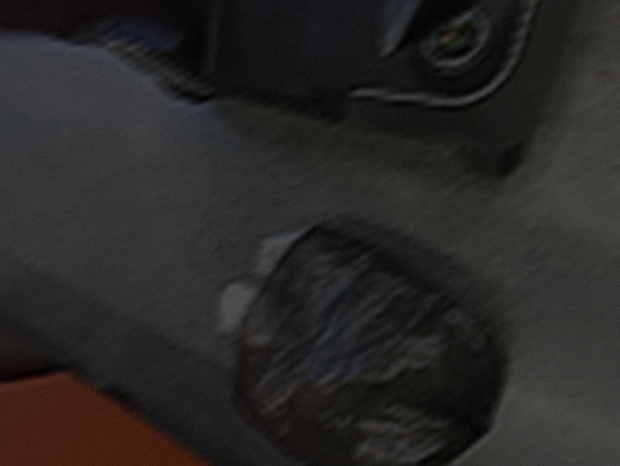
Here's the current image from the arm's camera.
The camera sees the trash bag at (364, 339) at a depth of 53.8 centimetres.
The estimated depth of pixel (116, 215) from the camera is 107.3 centimetres.
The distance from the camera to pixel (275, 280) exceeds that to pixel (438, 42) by 21.3 centimetres.
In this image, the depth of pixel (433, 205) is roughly 69.6 centimetres.
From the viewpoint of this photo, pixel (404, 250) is 71.6 centimetres away.
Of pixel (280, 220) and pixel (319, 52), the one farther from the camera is pixel (280, 220).
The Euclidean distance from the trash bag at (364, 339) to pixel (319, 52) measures 33.4 centimetres.
